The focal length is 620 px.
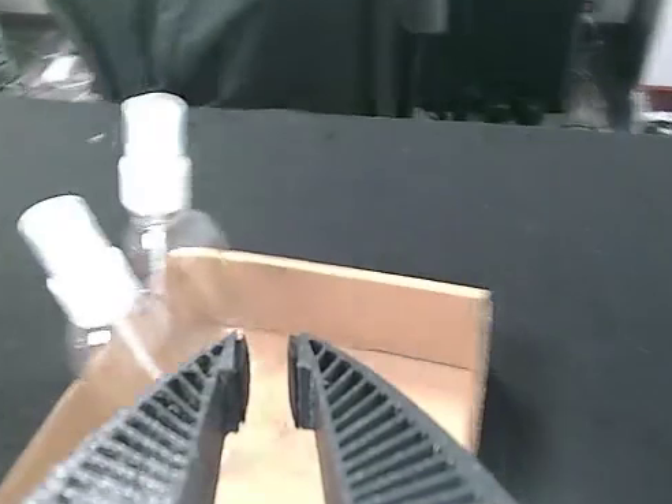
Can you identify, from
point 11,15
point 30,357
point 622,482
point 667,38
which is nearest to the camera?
point 622,482

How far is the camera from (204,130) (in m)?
0.46

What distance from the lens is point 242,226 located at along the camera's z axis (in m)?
0.38

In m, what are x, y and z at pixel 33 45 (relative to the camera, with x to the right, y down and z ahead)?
(-0.968, -0.660, 1.934)

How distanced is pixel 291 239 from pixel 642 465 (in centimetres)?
20.5

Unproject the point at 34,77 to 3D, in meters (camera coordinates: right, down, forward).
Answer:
(-0.884, -0.513, 1.774)

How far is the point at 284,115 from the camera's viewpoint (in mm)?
460

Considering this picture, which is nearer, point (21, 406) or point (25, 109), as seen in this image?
point (21, 406)

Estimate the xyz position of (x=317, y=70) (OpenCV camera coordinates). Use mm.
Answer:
(-20, -199, 678)

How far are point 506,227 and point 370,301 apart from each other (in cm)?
11.2

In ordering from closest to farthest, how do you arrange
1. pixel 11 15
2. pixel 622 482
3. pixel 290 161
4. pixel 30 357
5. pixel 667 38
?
pixel 622 482
pixel 30 357
pixel 290 161
pixel 667 38
pixel 11 15

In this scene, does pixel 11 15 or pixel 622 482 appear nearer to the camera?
pixel 622 482

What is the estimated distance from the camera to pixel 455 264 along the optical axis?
337mm

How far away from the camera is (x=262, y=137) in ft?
1.45

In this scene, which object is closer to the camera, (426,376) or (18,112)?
(426,376)

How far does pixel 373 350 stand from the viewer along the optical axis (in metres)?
0.30

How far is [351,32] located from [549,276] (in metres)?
0.44

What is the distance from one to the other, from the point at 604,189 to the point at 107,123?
36.2 cm

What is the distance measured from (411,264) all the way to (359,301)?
0.218 ft

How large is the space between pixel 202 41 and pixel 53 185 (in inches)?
9.40

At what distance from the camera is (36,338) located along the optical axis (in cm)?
32.6

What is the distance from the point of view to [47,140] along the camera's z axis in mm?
477

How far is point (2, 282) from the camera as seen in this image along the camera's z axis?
36.0 centimetres
